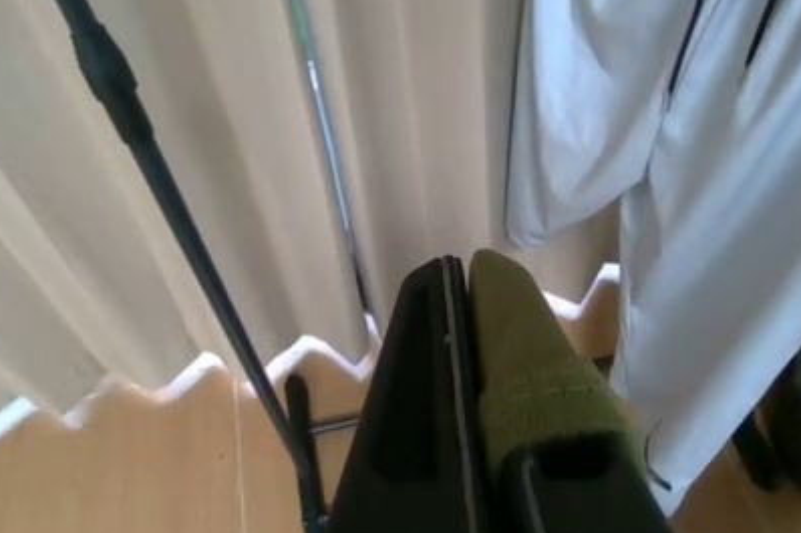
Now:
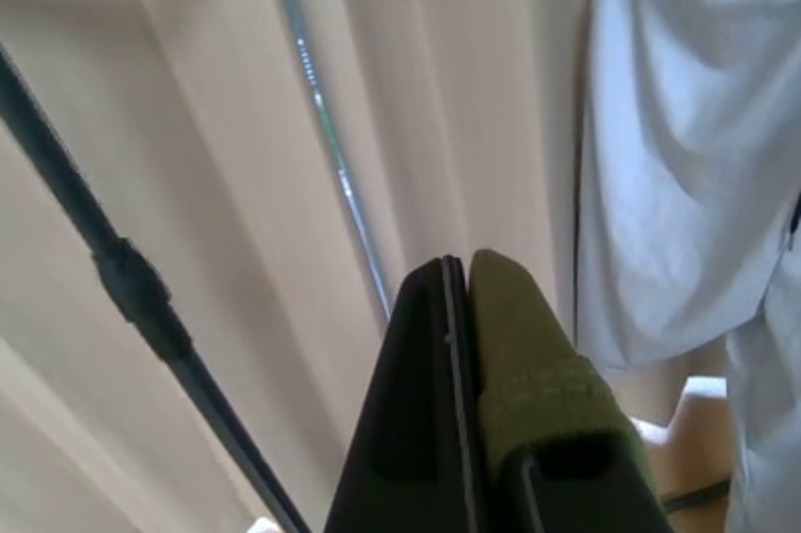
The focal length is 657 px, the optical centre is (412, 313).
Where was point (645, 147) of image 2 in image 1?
[567, 16]
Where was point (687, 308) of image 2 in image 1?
[591, 171]
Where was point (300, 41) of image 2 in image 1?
out of view
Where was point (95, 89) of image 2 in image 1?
out of view
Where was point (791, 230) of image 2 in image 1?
[670, 93]
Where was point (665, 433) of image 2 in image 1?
[578, 309]
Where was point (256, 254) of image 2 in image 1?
[215, 90]
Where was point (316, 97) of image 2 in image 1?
out of view
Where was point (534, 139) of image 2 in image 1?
[475, 3]
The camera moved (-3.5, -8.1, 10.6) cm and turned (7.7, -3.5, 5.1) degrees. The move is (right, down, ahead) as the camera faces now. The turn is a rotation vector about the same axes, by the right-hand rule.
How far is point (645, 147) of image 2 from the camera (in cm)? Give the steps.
Match in image 1: (567, 16)
Lens distortion: small
With the camera's turn undone = (567, 16) rotated by (-7.7, 3.5, -5.1) degrees = (579, 100)
Parallax in x = 579 - 645 = -66 px
Pixels from centre = 579 - 412 = 167 px
Depth = (focal length × move right - pixels from centre × move ahead) / parallax = (657 × (-3.5) - 167 × 10.6) / (-66) = (-2299.5 - 1770.2) / (-66) = -4069.7 / (-66) = 61.7 cm
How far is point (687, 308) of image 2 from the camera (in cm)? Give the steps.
Match in image 1: (591, 171)
Lens distortion: small
With the camera's turn undone = (591, 171) rotated by (-7.7, 3.5, -5.1) degrees = (621, 243)
Parallax in x = 621 - 687 = -66 px
Pixels from centre = 621 - 412 = 209 px
Depth = (focal length × move right - pixels from centre × move ahead) / parallax = (657 × (-3.5) - 209 × 10.6) / (-66) = (-2299.5 - 2215.4) / (-66) = -4514.9 / (-66) = 68.4 cm
